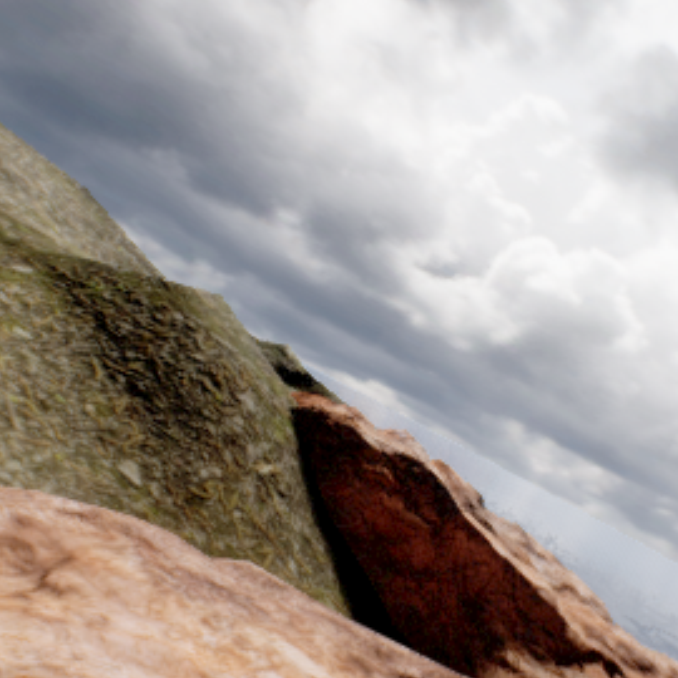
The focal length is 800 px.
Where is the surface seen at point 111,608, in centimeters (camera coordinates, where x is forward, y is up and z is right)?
(2636, -877, -715)

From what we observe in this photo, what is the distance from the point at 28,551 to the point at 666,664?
50.5m

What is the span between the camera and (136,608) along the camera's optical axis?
26.9 m

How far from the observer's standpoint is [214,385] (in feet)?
150

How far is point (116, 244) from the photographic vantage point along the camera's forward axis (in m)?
80.0

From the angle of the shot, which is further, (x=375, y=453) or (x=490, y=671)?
(x=375, y=453)

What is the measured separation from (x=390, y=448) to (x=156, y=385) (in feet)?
53.0

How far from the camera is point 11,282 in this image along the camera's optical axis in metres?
44.8

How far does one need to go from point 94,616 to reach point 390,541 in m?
26.1

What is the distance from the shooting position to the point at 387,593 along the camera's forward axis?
47.6 m

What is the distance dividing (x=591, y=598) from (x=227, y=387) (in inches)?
1644

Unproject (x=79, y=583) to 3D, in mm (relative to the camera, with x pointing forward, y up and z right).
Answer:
(26755, -8038, -8273)

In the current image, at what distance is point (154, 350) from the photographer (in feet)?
149

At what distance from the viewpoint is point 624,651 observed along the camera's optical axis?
54988 millimetres

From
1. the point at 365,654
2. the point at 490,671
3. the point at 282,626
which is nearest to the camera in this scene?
the point at 282,626

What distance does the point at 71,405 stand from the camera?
38.5 meters

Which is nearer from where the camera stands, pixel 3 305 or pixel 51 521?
pixel 51 521

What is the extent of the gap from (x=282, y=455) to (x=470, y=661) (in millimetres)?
16260

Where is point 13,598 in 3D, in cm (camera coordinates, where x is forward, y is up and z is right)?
(2483, -786, -957)

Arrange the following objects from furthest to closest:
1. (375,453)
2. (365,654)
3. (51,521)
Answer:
(375,453)
(365,654)
(51,521)

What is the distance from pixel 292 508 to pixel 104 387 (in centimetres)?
1219

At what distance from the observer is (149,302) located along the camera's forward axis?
4864cm
